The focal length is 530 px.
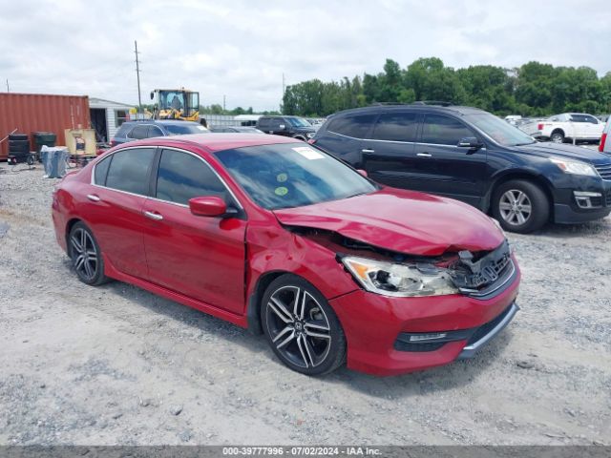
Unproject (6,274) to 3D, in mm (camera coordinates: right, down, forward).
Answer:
(-3356, 508, 5961)

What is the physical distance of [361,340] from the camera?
10.6ft

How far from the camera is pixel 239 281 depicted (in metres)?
3.79

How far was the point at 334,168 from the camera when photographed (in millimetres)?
4777

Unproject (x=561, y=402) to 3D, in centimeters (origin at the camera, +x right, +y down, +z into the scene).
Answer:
(157, 106, 326)

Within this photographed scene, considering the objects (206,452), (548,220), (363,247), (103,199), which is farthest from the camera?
(548,220)

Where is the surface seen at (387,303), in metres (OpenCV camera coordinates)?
(0.48, 0.44, 3.11)

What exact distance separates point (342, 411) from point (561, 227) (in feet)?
19.5

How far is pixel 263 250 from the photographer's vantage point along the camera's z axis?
3629 millimetres

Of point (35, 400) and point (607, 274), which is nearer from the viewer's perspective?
point (35, 400)

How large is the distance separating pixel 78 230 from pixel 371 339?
3558 millimetres

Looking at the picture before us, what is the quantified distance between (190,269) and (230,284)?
1.51 ft

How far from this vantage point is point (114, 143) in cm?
1523

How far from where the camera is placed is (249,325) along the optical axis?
3.80 meters

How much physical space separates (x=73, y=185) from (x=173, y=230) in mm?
1879

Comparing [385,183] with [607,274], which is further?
[385,183]

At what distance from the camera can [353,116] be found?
30.2ft

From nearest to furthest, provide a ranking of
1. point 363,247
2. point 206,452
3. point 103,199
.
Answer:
point 206,452 < point 363,247 < point 103,199

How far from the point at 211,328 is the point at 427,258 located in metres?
2.00

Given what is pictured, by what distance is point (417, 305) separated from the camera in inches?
123

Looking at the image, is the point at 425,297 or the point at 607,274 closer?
the point at 425,297

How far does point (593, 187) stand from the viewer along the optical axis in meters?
7.03

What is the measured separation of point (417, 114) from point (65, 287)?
5755 mm
